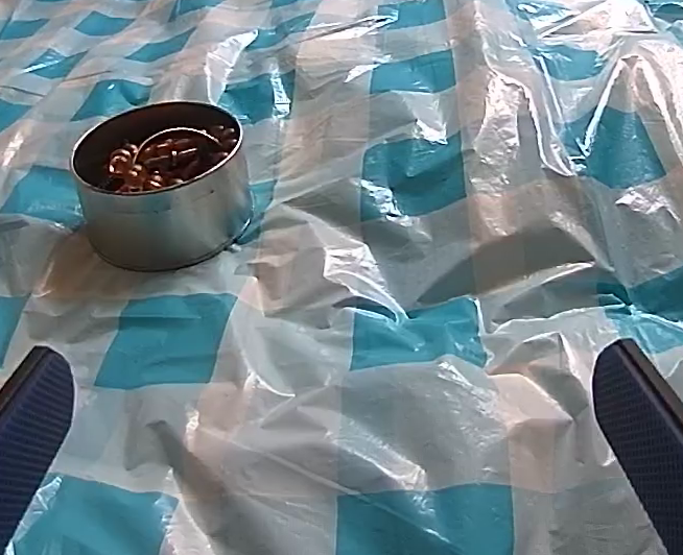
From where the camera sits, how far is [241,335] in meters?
0.273

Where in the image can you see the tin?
(160, 191)

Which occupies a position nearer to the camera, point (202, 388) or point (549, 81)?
point (202, 388)

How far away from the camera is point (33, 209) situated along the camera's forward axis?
35.2 cm

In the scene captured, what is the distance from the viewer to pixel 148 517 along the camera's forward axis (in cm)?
19.9

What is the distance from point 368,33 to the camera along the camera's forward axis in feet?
1.538

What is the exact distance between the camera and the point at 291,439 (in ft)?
0.716

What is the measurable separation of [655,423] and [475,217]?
0.214m

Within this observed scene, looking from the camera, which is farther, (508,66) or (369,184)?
(508,66)

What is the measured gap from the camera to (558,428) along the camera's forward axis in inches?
8.19

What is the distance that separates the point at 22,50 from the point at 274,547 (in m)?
0.577

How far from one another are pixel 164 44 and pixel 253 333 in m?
0.366

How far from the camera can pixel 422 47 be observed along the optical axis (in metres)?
0.432

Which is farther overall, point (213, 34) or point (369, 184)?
point (213, 34)

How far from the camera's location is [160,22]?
597 millimetres

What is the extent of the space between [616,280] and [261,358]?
0.521ft

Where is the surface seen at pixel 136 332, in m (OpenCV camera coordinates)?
(-0.094, 0.027, 0.285)

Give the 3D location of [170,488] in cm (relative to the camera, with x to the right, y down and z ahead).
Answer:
(-5.8, 7.5, 21.0)
